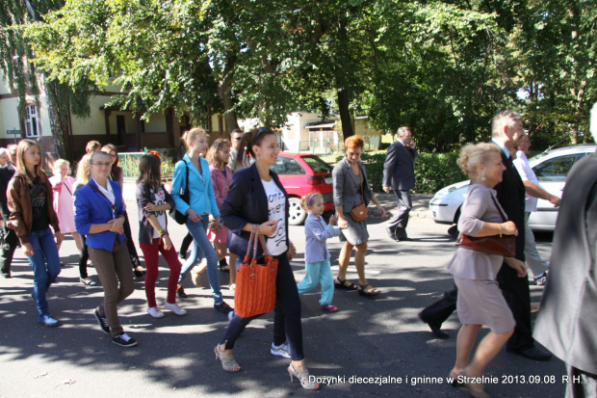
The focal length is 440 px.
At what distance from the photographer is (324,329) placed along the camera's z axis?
4.30 metres

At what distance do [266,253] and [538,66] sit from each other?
14274 mm

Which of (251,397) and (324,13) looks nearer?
(251,397)

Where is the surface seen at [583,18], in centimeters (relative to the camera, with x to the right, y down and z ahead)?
(966, -611, 1498)

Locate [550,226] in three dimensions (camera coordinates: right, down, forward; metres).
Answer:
(4.06, 0.45, 7.12)

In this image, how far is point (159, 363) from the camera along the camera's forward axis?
12.2ft

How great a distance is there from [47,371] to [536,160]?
763 cm

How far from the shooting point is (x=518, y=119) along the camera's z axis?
3.66 meters

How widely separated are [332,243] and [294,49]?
7.19 m

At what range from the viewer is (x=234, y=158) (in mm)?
5879

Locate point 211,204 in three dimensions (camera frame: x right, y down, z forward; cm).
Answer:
(-99, 7, 502)

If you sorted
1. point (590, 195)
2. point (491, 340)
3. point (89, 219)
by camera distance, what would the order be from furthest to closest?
point (89, 219) > point (491, 340) > point (590, 195)

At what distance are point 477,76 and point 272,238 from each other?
1211 cm

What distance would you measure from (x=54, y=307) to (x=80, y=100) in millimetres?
21013

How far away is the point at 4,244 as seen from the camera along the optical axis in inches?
227

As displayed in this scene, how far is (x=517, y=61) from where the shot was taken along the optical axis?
13.5 m

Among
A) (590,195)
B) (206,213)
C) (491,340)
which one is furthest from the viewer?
(206,213)

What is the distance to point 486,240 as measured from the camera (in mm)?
2980

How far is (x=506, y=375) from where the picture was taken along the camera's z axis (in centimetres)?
334

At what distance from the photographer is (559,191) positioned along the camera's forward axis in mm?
7121

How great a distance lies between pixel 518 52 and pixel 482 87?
3256mm

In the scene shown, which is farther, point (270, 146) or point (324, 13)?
point (324, 13)

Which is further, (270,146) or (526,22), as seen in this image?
(526,22)
